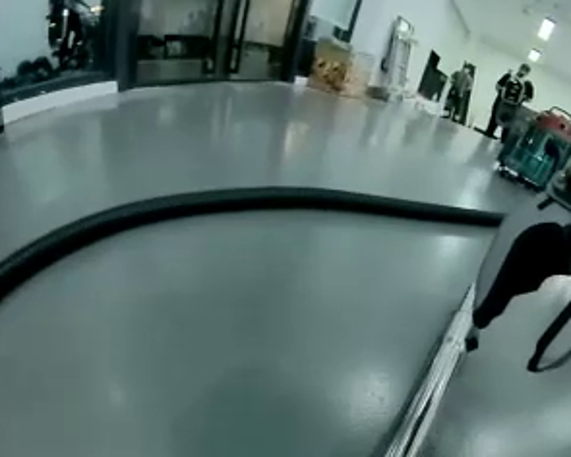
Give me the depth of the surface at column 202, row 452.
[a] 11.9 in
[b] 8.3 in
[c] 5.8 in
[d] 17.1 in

b

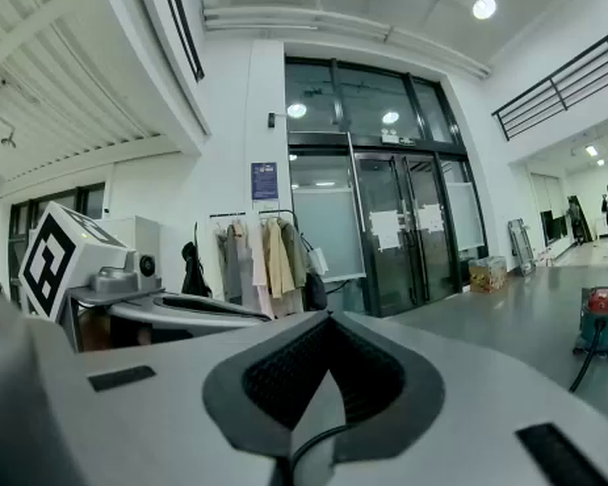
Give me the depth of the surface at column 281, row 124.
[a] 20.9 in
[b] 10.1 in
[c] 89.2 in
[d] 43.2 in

c

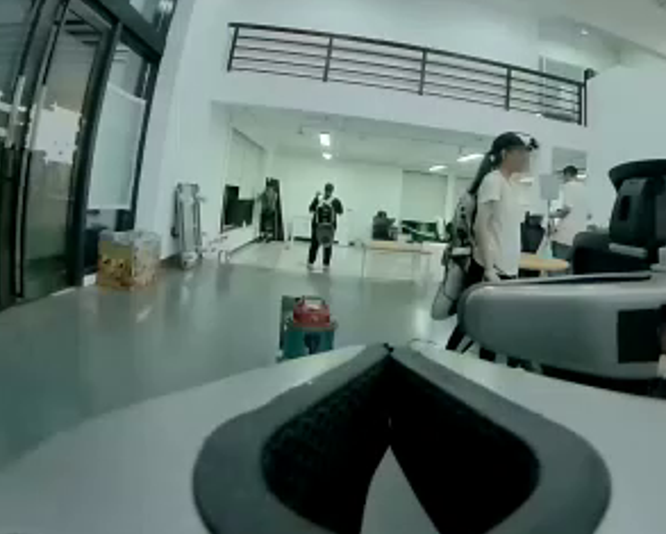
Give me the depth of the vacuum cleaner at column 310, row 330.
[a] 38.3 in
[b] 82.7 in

b

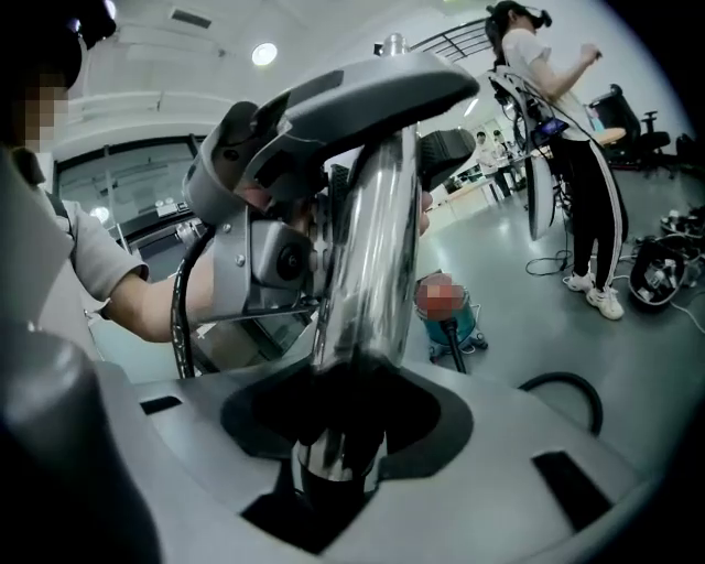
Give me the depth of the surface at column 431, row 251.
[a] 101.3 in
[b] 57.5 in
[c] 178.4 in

a

